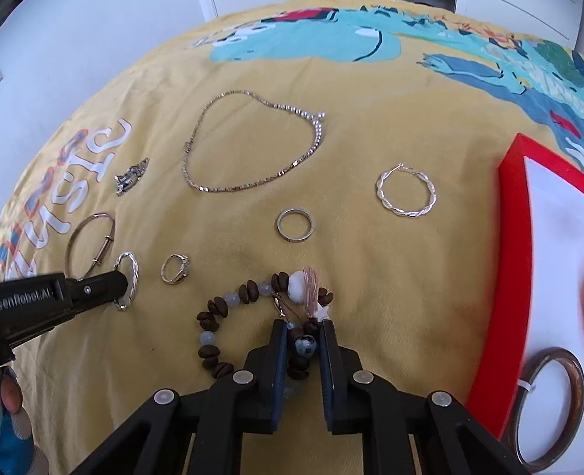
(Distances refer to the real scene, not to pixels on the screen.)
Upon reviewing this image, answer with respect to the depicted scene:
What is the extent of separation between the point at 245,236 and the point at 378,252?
0.244ft

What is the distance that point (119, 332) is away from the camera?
4.88 inches

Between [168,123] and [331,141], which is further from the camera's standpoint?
[168,123]

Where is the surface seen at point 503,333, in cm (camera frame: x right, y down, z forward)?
(9.5, 4.0, 8.0)

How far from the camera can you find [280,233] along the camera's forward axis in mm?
142

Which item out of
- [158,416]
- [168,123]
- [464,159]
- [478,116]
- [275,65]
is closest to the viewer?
[158,416]

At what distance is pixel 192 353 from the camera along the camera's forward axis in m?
0.11

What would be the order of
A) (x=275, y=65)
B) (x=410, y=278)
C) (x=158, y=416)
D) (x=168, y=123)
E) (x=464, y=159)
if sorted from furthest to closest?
(x=275, y=65) → (x=168, y=123) → (x=464, y=159) → (x=410, y=278) → (x=158, y=416)

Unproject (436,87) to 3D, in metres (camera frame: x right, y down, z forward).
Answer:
(0.147, -0.162, 0.204)

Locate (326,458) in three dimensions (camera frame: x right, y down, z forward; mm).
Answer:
(14, 95, 80)

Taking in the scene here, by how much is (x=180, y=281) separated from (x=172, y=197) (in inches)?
2.78

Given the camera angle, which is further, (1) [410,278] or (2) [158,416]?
(1) [410,278]

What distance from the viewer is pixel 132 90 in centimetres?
33.7

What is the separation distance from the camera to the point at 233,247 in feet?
0.47

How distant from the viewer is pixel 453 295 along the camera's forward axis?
110 mm

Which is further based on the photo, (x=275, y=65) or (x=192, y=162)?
(x=275, y=65)

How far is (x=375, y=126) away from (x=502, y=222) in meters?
0.12

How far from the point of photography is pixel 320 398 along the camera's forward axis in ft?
0.32

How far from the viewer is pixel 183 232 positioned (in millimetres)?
155

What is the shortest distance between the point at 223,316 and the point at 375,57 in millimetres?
334

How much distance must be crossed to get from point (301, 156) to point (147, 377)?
0.554ft

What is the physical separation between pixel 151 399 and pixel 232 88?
0.29 m

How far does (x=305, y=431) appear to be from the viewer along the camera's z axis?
8.9 centimetres
